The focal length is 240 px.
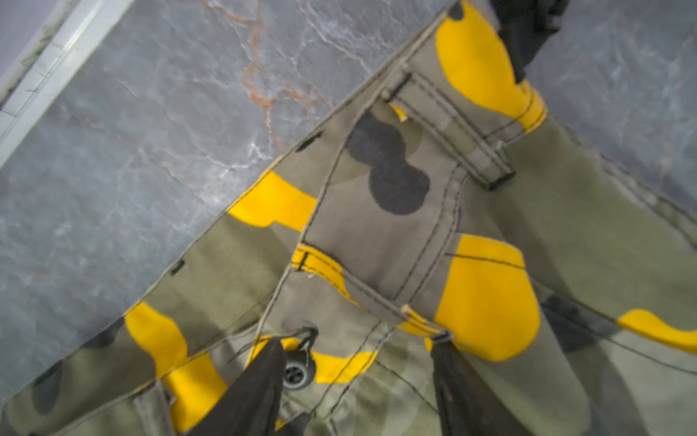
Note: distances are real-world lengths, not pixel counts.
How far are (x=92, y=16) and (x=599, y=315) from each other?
235 millimetres

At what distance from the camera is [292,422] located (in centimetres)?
11.0

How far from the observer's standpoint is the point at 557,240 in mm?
97

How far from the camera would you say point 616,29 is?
87mm

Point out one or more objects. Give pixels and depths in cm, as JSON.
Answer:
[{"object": "button", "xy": [298, 371], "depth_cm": 9.8}]

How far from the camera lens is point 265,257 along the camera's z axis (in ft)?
0.363

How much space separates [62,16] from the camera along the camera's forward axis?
9.9 centimetres

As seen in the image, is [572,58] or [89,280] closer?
[572,58]

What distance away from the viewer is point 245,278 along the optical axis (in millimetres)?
114

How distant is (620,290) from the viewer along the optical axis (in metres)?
0.097

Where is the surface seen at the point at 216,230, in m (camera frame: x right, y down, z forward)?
(-0.063, 0.007, 0.114)

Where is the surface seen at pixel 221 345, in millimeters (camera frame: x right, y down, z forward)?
(-64, 60, 119)

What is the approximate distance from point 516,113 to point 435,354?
8.3 centimetres

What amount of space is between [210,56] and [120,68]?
4.0 cm

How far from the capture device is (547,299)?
10.0 centimetres

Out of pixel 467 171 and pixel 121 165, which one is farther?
pixel 121 165
